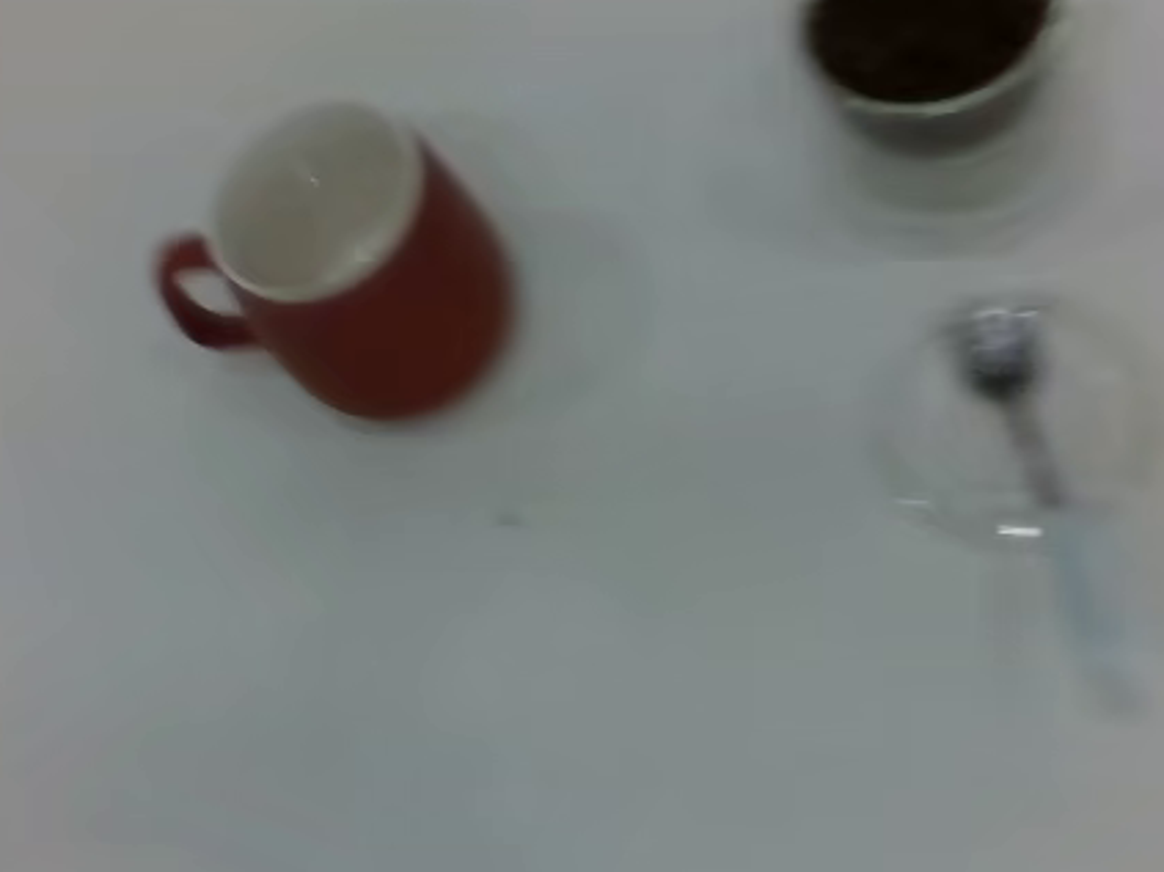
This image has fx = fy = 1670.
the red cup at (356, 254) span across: 4.3 in
